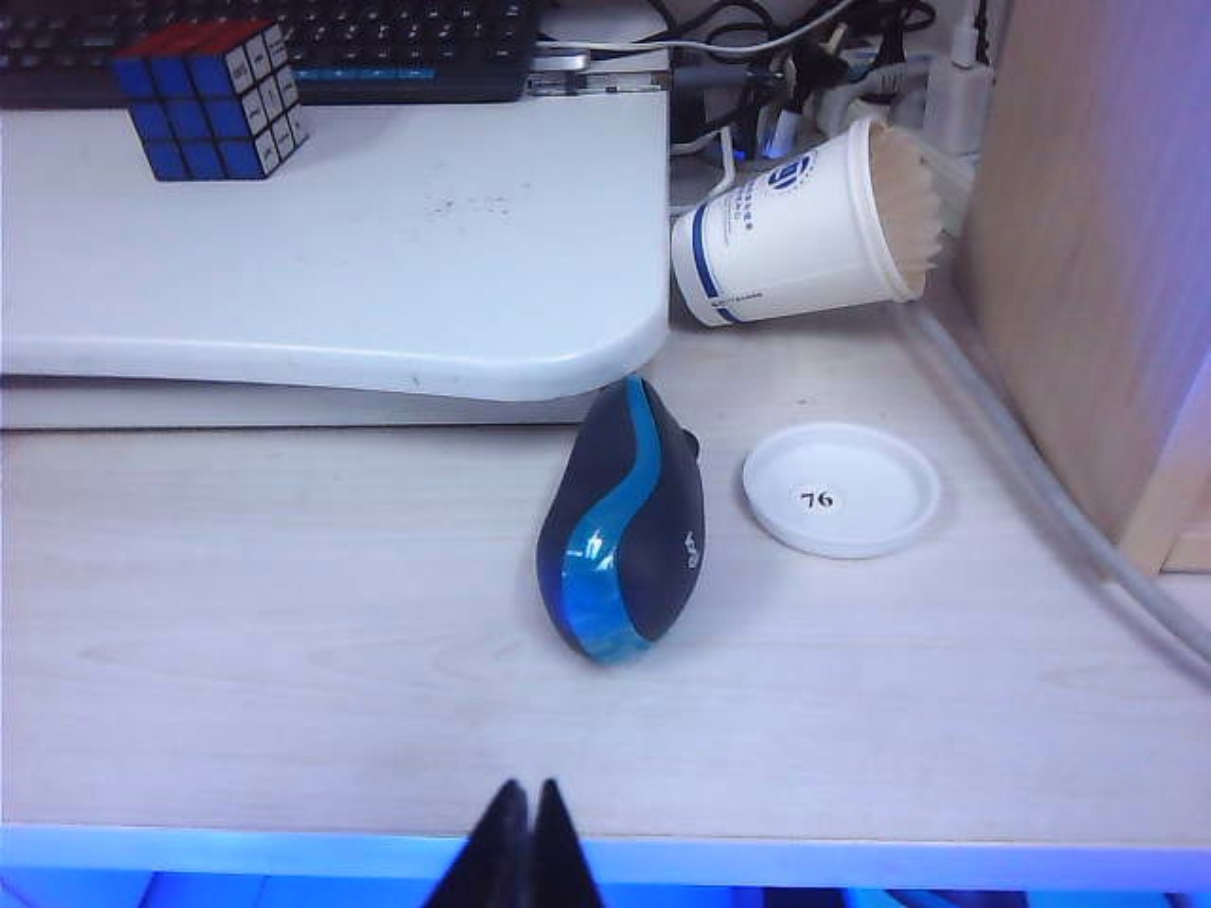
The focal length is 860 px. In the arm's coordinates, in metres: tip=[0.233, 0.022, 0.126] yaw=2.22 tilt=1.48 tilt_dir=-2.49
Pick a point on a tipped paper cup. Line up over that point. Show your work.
Tipped paper cup: at (807, 222)
Going straight down, the gripper lands: below the image
Error right in the image ≈ 0.076 m
Error up in the image ≈ 0.279 m
Image right, in the arm's axes = (cos(yaw), sin(yaw)) = (cos(2.22), sin(2.22)) = (-0.605, 0.797)
Image up, in the arm's axes = (-sin(yaw), cos(yaw)) = (-0.797, -0.605)
Move = error right × image right + error up × image up = 0.076 × (-0.605, 0.797) + 0.279 × (-0.797, -0.605) = (-0.268, -0.108) m
New position = tip + move = (0.233, 0.022) + (-0.268, -0.108) = (-0.035, -0.086) m
Length of the move = √((-0.268)² + (-0.108)²) = 0.289 m
Lined up before the move (within 0.02 m)? 0.289 ≥ 0.02, so no
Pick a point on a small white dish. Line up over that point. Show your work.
Small white dish: at (841, 490)
Going straight down, the gripper lands: below the image
Error right in the image ≈ 0.080 m
Error up in the image ≈ 0.193 m
Image right, in the arm's axes = (cos(yaw), sin(yaw)) = (cos(2.22), sin(2.22)) = (-0.605, 0.797)
Image up, in the arm's axes = (-sin(yaw), cos(yaw)) = (-0.797, -0.605)
Move = error right × image right + error up × image up = 0.080 × (-0.605, 0.797) + 0.193 × (-0.797, -0.605) = (-0.202, -0.053) m
New position = tip + move = (0.233, 0.022) + (-0.202, -0.053) = (0.031, -0.031) m
Length of the move = √((-0.202)² + (-0.053)²) = 0.209 m
Lined up before the move (within 0.02 m)? 0.209 ≥ 0.02, so no
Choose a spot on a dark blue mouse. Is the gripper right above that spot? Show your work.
Dark blue mouse: at (625, 521)
Going straight down, the gripper lands: below the image
Error right in the image ≈ 0.003 m
Error up in the image ≈ 0.130 m
Image right, in the arm's axes = (cos(yaw), sin(yaw)) = (cos(2.22), sin(2.22)) = (-0.605, 0.797)
Image up, in the arm's axes = (-sin(yaw), cos(yaw)) = (-0.797, -0.605)
Move = error right × image right + error up × image up = 0.003 × (-0.605, 0.797) + 0.130 × (-0.797, -0.605) = (-0.105, -0.076) m
New position = tip + move = (0.233, 0.022) + (-0.105, -0.076) = (0.128, -0.054) m
Length of the move = √((-0.105)² + (-0.076)²) = 0.130 m
Lined up (within 0.02 m)? 0.130 ≥ 0.02, so no
